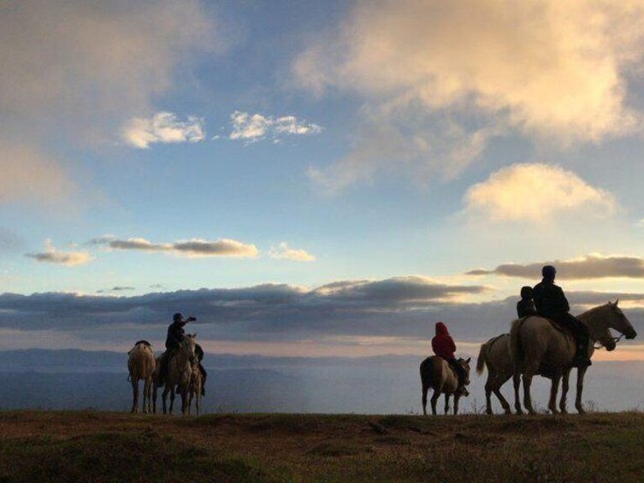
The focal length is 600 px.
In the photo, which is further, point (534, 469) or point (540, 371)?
point (540, 371)

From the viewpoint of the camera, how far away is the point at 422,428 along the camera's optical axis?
53.9 ft

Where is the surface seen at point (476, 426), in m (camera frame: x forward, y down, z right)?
(15.93, 4.95, 4.14)

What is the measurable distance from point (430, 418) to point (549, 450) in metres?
5.59

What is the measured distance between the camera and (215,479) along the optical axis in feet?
35.0

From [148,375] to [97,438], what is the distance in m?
13.5

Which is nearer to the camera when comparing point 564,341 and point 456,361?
point 564,341

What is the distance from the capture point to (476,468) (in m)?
10.9

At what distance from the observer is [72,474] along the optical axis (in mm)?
11214

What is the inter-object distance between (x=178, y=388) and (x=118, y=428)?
951 centimetres

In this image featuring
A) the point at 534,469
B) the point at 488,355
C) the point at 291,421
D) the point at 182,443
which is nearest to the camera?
the point at 534,469

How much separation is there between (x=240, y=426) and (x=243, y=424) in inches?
4.6

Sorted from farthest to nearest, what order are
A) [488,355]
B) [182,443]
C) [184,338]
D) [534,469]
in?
[184,338] > [488,355] > [182,443] > [534,469]

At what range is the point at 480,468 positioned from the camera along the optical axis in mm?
10820

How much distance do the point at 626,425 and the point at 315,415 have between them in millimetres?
8445

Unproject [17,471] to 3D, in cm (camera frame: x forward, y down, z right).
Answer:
(1162, 446, -589)

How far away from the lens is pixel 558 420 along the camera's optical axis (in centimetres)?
1547

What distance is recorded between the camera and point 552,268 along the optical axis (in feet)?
62.5

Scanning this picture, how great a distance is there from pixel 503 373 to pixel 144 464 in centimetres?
1328

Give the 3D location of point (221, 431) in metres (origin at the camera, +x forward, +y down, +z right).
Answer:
(17.61, 5.59, -2.97)

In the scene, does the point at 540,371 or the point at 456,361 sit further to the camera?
the point at 456,361

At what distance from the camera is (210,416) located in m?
18.9

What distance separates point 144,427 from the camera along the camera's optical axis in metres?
17.4
